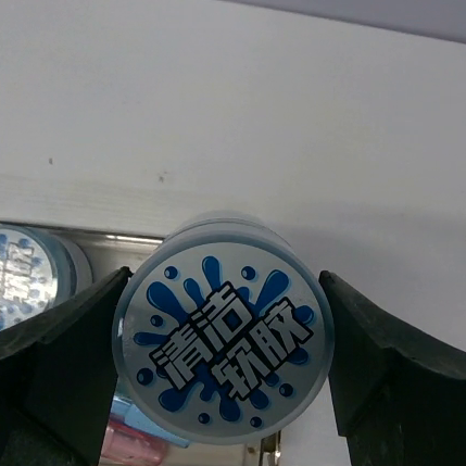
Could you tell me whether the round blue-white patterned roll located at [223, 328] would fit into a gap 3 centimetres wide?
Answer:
No.
